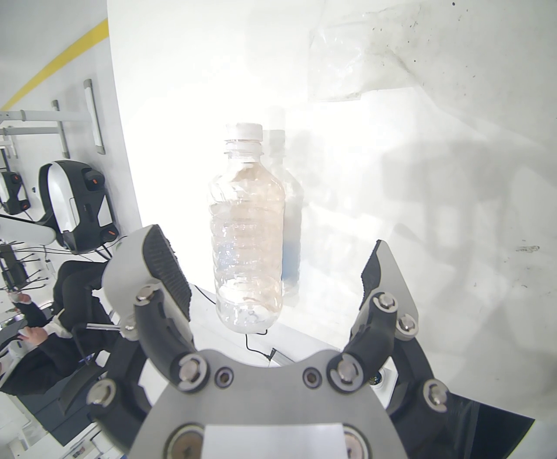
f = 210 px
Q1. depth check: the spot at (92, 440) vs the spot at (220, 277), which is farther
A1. spot at (92, 440)

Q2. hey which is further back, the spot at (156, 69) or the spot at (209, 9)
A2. spot at (156, 69)

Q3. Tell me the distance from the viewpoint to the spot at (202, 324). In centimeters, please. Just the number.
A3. 151.3

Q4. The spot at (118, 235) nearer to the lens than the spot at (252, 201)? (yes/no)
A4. no

